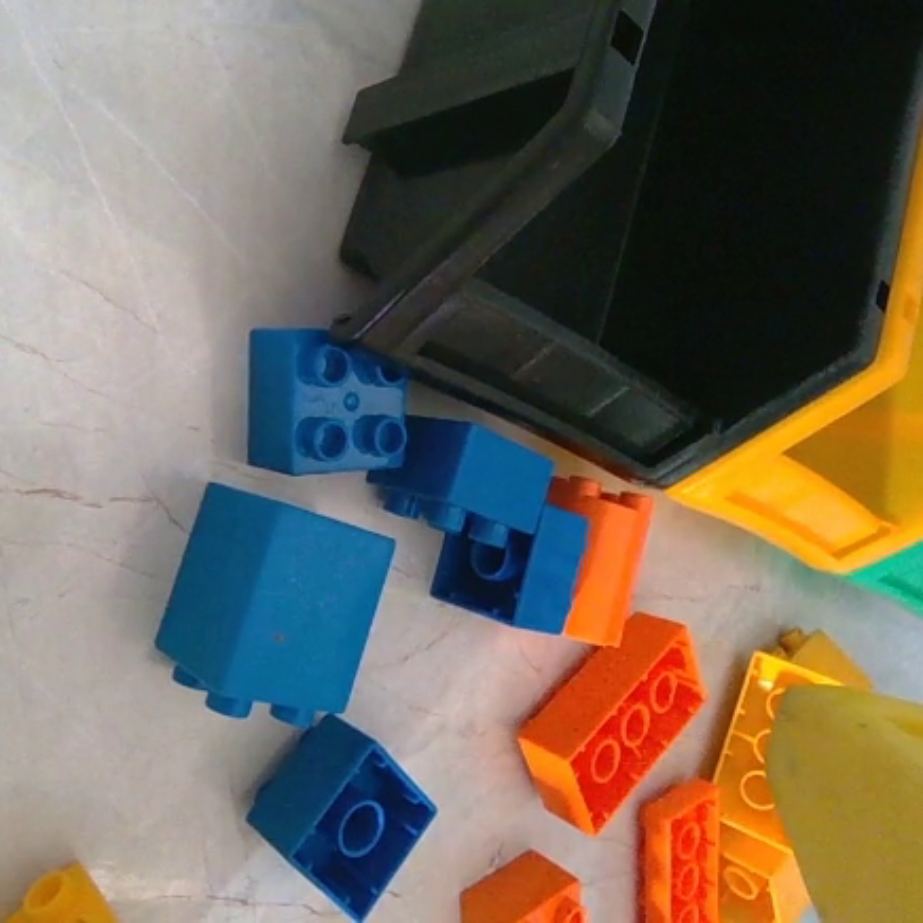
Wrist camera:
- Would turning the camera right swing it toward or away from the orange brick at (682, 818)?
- toward
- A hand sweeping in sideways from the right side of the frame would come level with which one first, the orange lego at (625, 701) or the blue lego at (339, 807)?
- the orange lego
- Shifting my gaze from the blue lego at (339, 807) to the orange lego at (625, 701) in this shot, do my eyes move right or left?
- right
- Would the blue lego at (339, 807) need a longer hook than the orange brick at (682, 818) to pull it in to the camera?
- no
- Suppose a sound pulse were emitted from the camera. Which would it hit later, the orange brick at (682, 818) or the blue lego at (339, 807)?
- the orange brick
